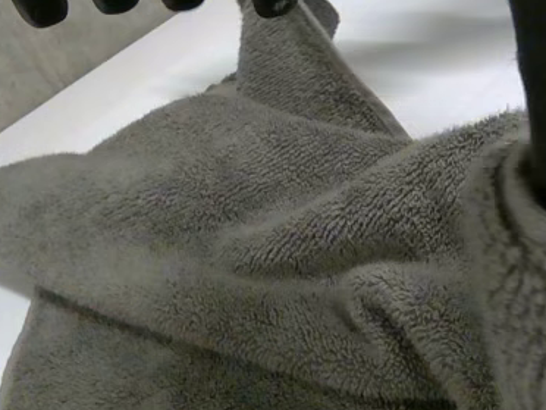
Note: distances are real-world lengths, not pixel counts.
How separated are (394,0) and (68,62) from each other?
1.389 ft

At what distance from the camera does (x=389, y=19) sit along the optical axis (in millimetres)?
491

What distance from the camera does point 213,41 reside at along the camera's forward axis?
0.633 m

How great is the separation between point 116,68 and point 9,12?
0.135m

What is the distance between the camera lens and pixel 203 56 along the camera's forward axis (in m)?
0.610

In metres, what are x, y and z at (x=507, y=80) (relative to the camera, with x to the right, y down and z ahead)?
(0.143, -0.076, 0.345)

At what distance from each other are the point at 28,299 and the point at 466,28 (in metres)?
0.360

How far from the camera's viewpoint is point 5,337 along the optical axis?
1.157ft

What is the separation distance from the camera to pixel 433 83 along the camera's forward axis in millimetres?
378

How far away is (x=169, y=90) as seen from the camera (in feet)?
1.862

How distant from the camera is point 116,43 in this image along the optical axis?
0.759 m

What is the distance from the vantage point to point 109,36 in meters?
0.751

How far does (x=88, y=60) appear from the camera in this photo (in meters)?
0.742

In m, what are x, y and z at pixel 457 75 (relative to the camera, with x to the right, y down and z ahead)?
(0.122, -0.086, 0.374)

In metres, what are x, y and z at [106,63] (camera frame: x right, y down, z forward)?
(-0.216, -0.183, 0.742)
